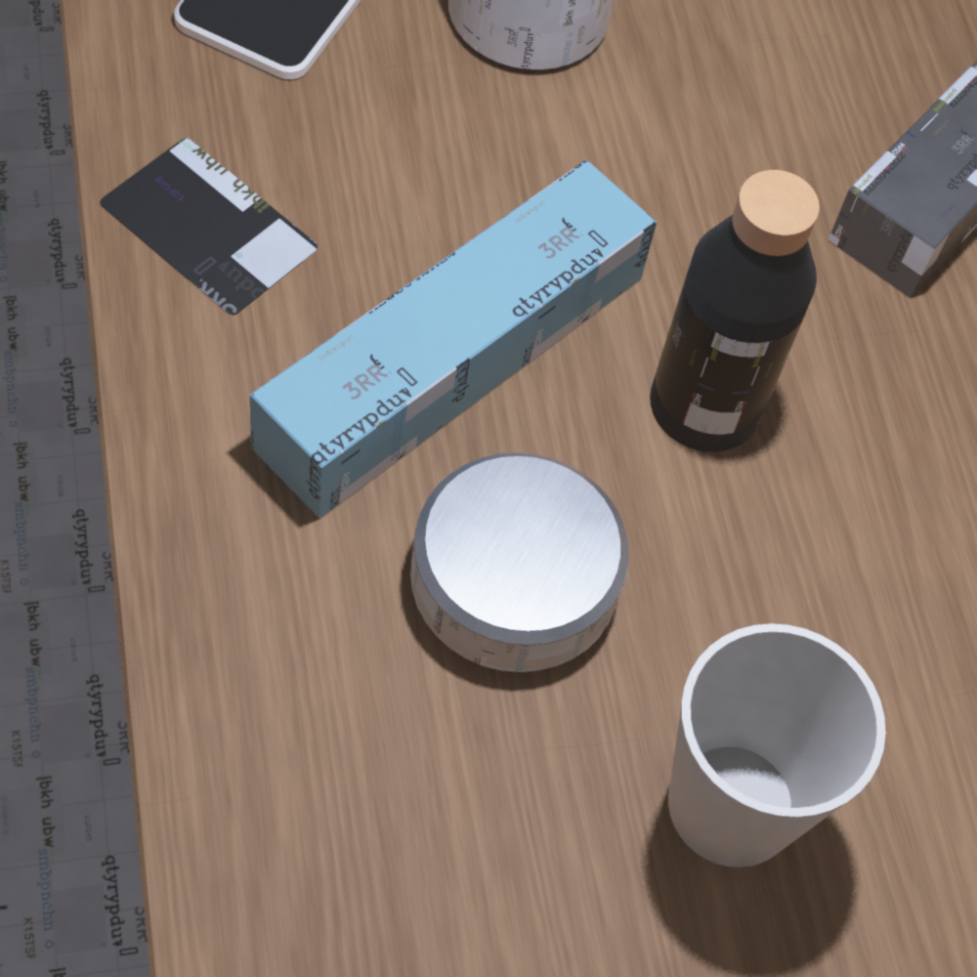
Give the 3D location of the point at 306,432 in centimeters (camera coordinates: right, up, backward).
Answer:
(-7.2, 2.2, -76.0)

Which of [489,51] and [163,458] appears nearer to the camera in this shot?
[163,458]

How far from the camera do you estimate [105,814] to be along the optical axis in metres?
1.513

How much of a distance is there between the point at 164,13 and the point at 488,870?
443mm

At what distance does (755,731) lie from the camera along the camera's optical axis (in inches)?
29.25

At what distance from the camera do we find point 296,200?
0.869 metres

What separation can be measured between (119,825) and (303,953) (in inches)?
33.12

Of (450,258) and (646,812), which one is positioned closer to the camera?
(646,812)

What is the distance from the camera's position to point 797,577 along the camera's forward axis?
79.9cm

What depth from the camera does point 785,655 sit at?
69.8 cm

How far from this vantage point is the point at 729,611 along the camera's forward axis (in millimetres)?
788

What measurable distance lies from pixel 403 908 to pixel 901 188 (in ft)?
1.269

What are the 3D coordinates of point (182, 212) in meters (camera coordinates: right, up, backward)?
(-0.137, 0.123, -0.859)

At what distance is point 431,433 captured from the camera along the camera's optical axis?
2.667 ft

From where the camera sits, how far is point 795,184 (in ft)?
2.356

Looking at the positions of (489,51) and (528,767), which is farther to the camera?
(489,51)

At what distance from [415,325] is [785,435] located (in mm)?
169
